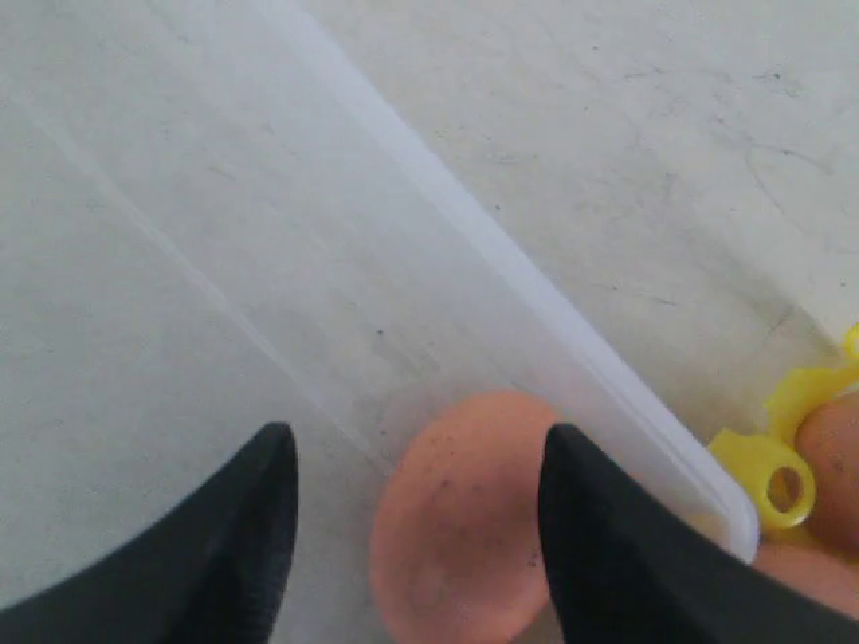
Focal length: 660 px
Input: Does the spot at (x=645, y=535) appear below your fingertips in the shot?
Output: yes
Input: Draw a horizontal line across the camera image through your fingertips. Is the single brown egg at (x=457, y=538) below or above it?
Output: below
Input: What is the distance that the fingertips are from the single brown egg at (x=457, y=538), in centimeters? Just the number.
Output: 1.7
